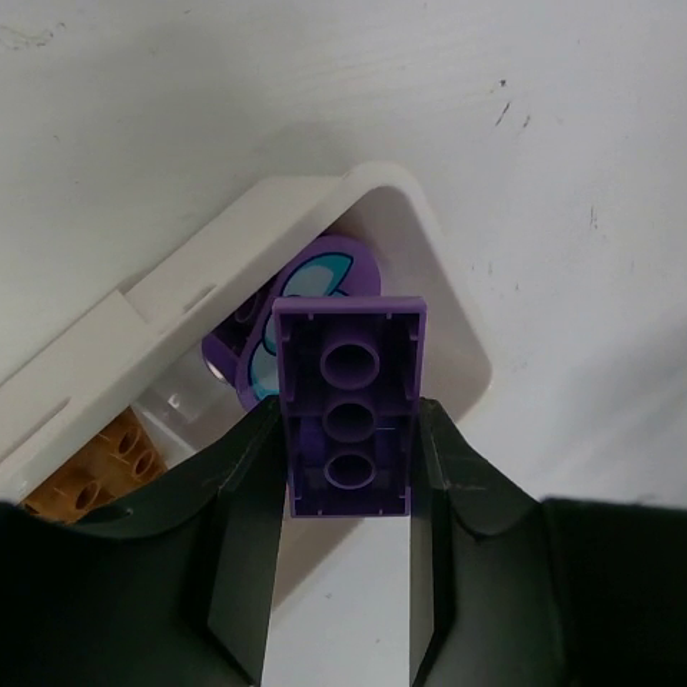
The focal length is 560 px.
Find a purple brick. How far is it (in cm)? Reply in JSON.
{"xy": [351, 351], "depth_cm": 12.5}
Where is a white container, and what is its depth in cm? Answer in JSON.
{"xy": [23, 450], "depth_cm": 12.2}
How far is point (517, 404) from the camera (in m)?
0.306
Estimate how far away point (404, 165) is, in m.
0.212
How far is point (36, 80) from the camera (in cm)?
14.3
